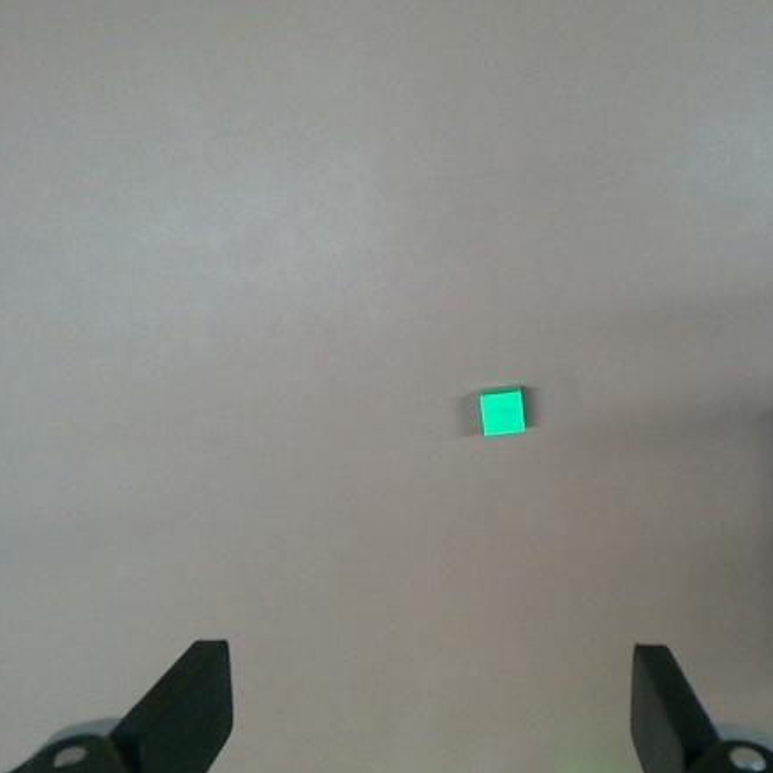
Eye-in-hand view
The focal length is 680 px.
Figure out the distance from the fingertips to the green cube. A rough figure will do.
It's 431 millimeters.

